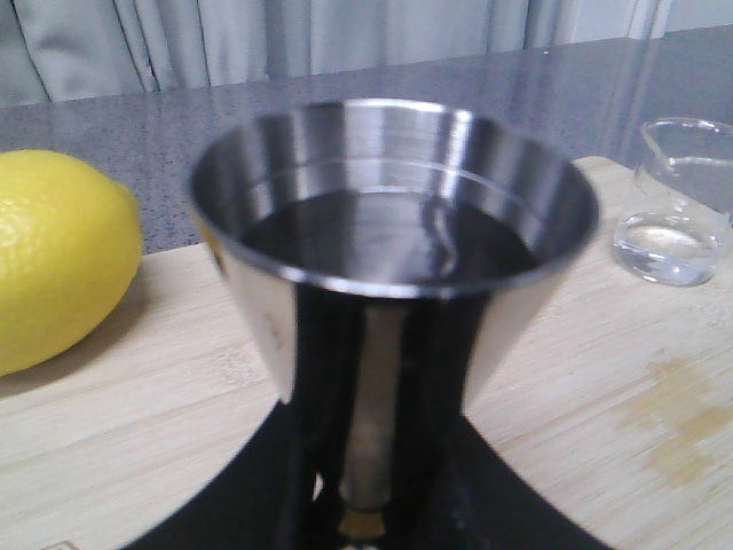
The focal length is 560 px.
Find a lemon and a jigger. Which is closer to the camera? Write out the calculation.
Lemon: at (57, 258), depth ≈ 17.5 cm
Jigger: at (389, 264), depth ≈ 9.3 cm
Compare the depths: 9.3 < 17.5
Closer to the camera: jigger
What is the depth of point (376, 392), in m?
0.062
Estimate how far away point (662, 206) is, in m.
0.250
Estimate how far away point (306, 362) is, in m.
0.062
